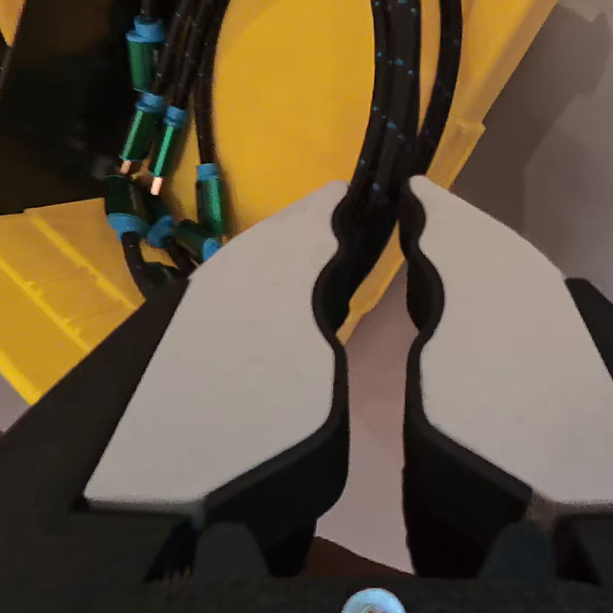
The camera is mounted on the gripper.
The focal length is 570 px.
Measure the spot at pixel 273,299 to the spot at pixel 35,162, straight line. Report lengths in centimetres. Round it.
20 cm.

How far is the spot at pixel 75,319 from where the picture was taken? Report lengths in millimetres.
236 mm.

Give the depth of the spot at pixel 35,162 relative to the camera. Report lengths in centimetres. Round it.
25 cm.

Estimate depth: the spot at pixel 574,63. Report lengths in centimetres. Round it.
18 cm.

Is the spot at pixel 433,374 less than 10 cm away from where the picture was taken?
Yes.

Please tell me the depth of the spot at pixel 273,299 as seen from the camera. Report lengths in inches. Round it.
4 in.

